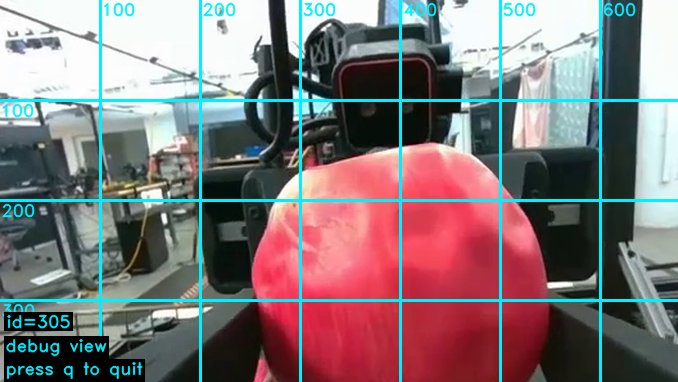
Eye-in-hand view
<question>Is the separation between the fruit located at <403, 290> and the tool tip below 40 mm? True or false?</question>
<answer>True</answer>
